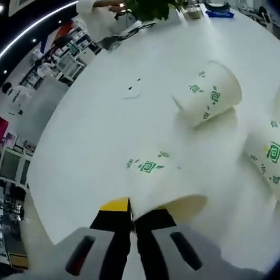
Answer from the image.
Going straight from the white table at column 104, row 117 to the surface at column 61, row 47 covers 4.269 m.
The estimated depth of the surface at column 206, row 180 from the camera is 0.136 m.
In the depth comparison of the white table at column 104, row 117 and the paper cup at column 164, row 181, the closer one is the paper cup.
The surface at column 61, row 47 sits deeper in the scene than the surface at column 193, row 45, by 2.161 m.
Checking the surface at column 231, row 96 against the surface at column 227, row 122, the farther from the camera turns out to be the surface at column 227, row 122.
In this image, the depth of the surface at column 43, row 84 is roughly 0.553 m.
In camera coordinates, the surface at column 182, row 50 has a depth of 0.279 m.
